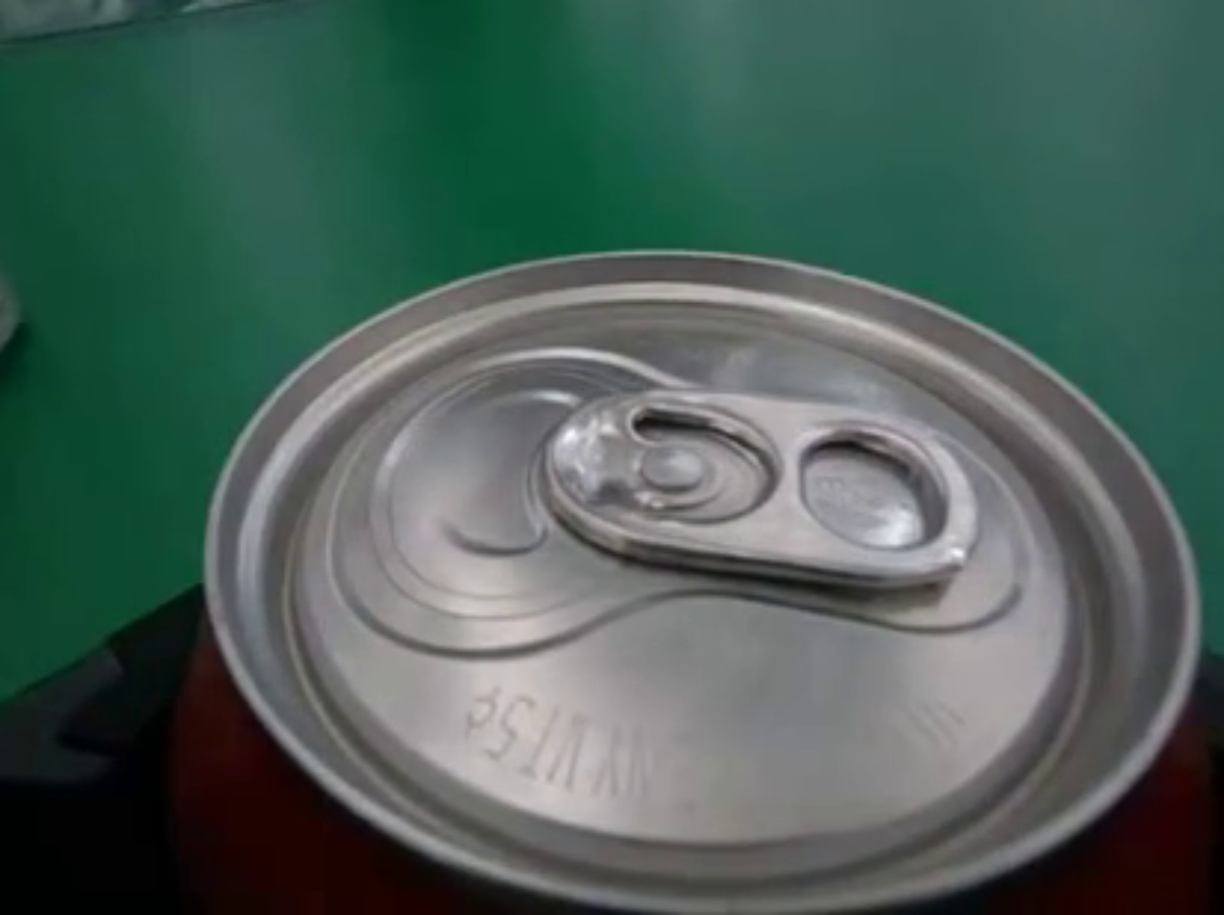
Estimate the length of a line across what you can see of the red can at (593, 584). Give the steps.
True size ≈ 6.8 cm
Opposite edges: (208, 584), (1195, 584)
Size in pixels = 1195 - 208 = 987 px
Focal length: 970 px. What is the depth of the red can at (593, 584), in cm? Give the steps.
Depth = focal length · true size / size in pixels = 970 · 6.8 / 987 = 6.7 cm
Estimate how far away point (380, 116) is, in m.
0.38
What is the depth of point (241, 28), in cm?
45.2
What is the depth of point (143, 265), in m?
0.34
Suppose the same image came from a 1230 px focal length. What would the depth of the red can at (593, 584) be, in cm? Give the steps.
Depth = focal length · true size / size in pixels = 1230 · 6.8 / 987 = 8.5 cm
